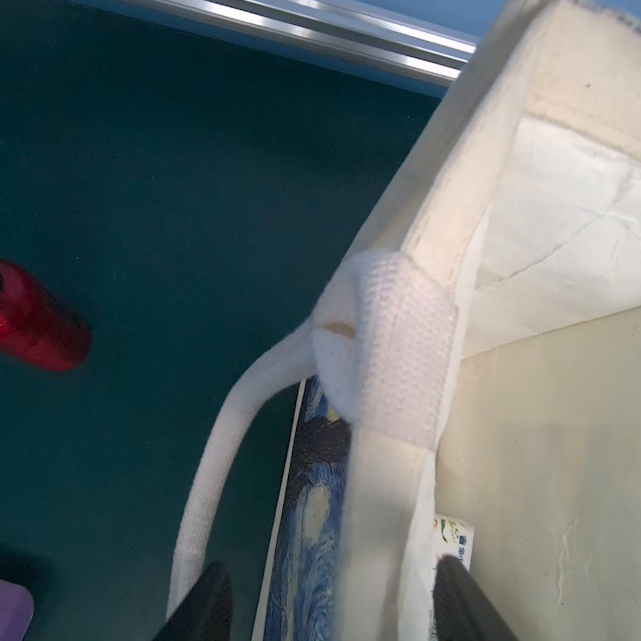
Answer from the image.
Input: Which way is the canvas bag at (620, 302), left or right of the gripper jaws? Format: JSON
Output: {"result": "right"}
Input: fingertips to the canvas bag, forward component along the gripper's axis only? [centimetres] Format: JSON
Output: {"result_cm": 11.9}
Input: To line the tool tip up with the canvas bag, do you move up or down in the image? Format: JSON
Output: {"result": "up"}
